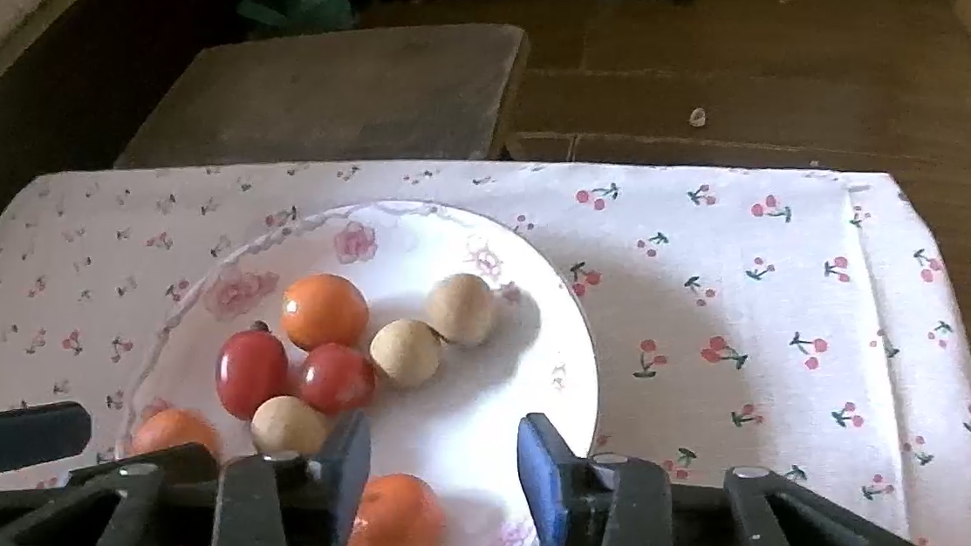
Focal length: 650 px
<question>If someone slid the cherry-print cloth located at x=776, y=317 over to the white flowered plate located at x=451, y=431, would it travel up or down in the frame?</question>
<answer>down</answer>
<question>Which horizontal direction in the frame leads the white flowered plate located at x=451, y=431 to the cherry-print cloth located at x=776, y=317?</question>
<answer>right</answer>
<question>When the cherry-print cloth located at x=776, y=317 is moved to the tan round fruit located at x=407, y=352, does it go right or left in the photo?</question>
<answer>left</answer>
